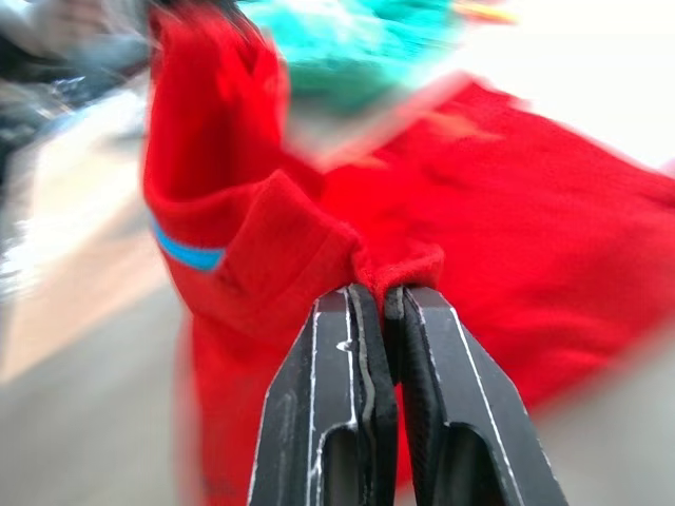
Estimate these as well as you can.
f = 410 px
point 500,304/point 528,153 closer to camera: point 500,304
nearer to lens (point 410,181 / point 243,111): point 243,111
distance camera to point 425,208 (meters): 0.23
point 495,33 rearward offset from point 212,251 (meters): 0.18
